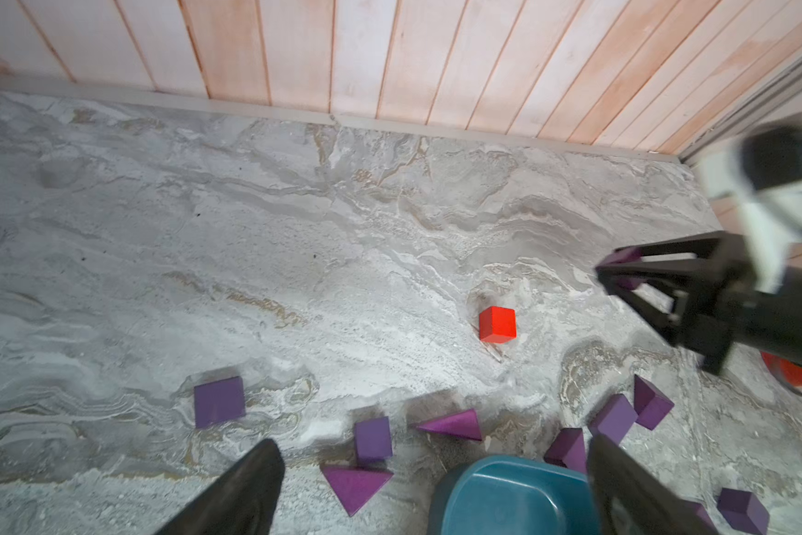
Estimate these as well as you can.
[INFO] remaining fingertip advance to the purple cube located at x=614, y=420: 175 mm
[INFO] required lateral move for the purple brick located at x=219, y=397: left
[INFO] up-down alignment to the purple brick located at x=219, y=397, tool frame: down 97 mm
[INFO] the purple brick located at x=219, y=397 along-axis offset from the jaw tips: 109 mm
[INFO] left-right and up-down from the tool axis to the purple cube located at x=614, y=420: right 201 mm; down 203 mm
